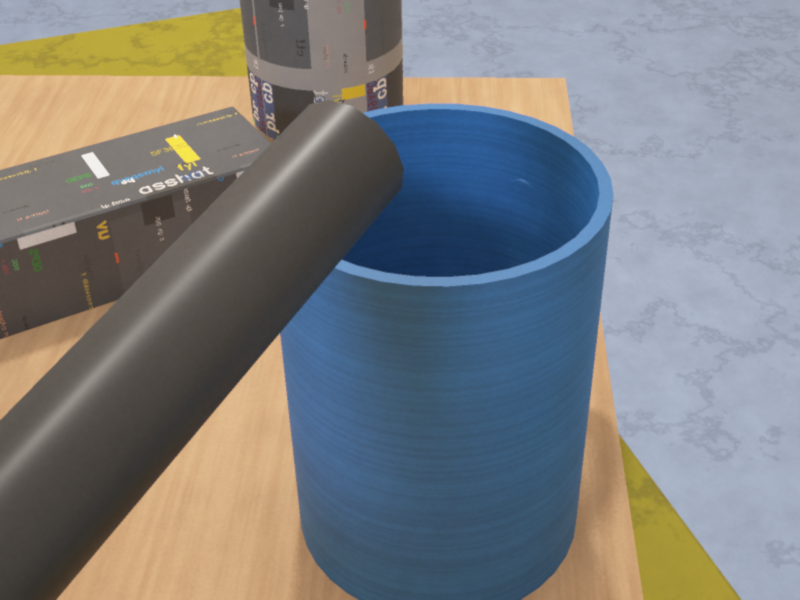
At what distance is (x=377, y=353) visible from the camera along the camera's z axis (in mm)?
227

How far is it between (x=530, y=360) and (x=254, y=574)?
105 mm

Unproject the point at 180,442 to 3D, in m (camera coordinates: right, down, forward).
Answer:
(-0.031, 0.020, 0.157)

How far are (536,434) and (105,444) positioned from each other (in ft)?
0.401

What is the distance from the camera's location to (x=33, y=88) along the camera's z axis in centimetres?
51.8

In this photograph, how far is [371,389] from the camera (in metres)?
0.234

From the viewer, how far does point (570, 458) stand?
26.5 cm

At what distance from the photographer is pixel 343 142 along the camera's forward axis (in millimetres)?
181

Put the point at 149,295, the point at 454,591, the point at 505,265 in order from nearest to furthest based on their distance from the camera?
the point at 149,295, the point at 454,591, the point at 505,265

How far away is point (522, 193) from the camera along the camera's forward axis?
0.278 m

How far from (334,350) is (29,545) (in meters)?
0.102

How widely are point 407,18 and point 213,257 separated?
7.737ft

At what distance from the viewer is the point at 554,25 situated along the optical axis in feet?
7.857

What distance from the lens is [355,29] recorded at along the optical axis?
428 mm

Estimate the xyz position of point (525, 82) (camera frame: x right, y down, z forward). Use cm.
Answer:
(5.8, -10.1, 51.3)

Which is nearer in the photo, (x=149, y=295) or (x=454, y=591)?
(x=149, y=295)

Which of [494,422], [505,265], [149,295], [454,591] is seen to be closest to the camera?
[149,295]

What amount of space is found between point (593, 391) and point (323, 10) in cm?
18.1

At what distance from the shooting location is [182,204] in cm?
37.7

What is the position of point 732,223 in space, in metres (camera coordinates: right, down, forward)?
(0.531, -0.122, 1.768)

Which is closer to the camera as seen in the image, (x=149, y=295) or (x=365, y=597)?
(x=149, y=295)

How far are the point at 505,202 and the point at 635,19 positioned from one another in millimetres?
2262

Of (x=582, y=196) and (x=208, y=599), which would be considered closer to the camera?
(x=582, y=196)
